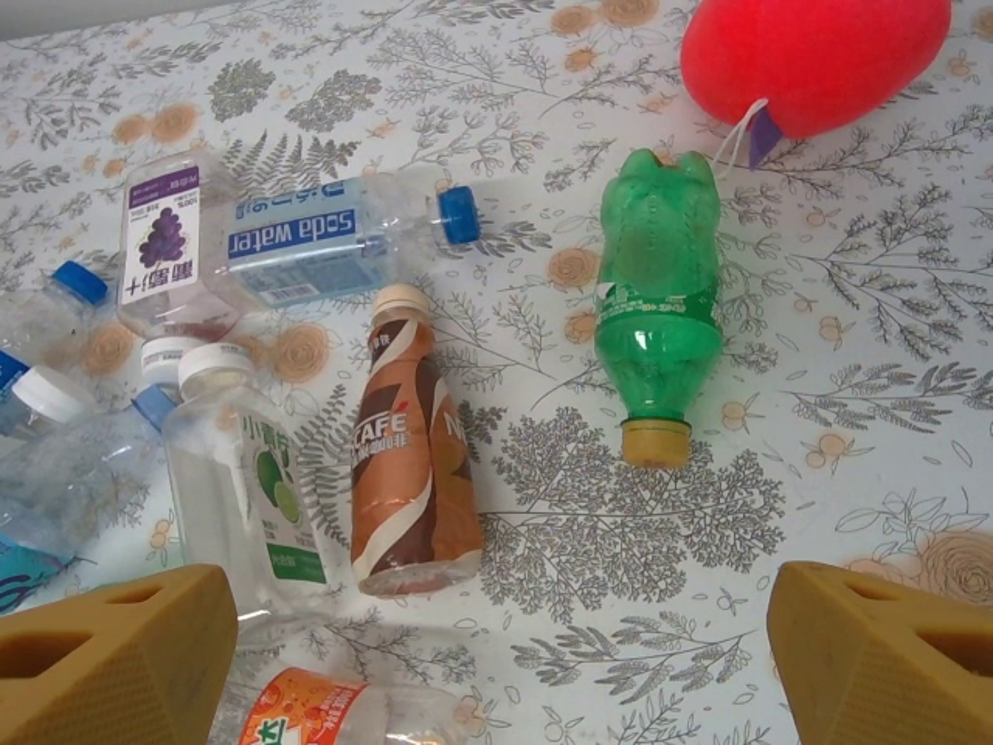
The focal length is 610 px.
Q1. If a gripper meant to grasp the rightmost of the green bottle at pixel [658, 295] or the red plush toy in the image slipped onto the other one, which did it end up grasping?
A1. the green bottle

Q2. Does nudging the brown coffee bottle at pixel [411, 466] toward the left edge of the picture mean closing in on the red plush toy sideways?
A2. no

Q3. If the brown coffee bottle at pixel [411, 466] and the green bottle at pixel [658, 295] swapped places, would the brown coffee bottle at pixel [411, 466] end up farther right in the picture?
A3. yes

